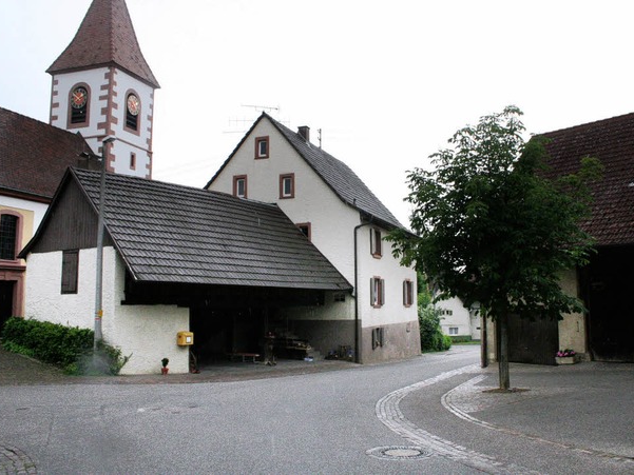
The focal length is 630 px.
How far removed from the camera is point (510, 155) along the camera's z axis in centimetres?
1383

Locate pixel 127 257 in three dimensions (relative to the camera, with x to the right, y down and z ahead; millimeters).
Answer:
(-5590, 590, 18730)

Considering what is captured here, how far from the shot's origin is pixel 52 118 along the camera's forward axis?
143 ft

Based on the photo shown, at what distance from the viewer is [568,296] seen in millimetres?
13686

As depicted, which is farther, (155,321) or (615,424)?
(155,321)

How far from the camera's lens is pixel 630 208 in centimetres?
1848

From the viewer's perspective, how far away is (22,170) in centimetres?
2992

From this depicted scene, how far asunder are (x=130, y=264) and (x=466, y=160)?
10.1 m

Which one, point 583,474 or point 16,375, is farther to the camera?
point 16,375

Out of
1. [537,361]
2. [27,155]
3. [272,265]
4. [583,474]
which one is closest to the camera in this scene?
[583,474]

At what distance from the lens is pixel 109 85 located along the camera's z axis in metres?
42.3

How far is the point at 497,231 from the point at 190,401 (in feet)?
24.2

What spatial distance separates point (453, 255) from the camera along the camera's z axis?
14376 millimetres

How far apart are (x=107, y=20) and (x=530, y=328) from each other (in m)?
39.0

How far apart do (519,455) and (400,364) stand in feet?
64.3

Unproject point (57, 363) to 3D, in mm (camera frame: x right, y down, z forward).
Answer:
(-7665, 3740, 18808)

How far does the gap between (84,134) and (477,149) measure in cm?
3340

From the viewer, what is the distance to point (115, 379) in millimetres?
17229

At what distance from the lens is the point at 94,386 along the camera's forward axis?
15.8 m

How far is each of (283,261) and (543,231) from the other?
13896mm

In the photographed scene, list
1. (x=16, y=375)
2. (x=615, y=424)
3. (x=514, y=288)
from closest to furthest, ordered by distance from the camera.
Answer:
(x=615, y=424) < (x=514, y=288) < (x=16, y=375)

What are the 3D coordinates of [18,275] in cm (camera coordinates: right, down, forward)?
(-1339, 170, 2857)
